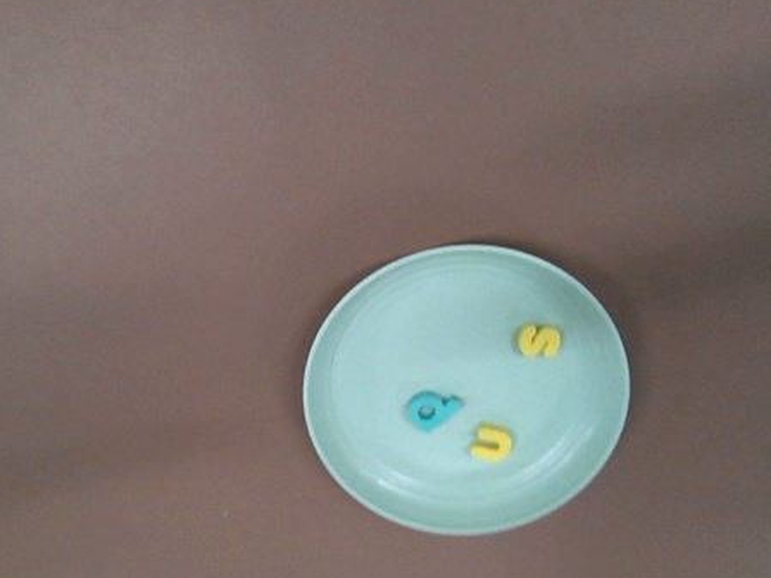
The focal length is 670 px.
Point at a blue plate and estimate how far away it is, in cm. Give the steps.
Position in the image: (433, 321)
Opposite edges: (304, 389), (628, 389)
Size in pixels = 628 - 304 = 324 px
Physical size ≈ 19.6 cm
Depth = focal length × physical size / size in pixels = 670 × 19.6 / 324 = 40.5 cm
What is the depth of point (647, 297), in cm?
39.6
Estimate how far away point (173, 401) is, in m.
0.47
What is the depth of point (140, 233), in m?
0.43
